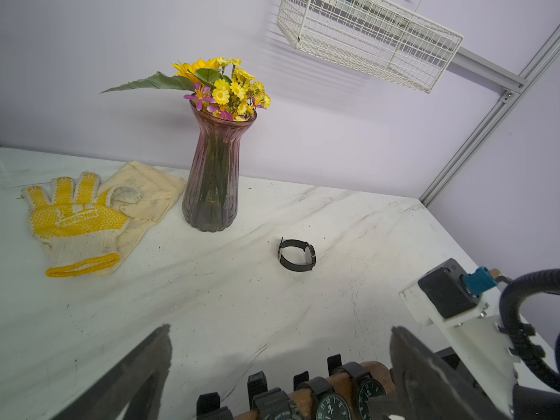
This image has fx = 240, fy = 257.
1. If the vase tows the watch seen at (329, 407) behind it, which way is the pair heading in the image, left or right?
left
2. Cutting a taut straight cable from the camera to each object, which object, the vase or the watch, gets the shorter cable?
the watch
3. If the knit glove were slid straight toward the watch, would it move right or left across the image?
right
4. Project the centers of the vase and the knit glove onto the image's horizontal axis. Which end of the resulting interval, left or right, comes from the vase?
right
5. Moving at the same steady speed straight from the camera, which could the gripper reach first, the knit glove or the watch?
the watch
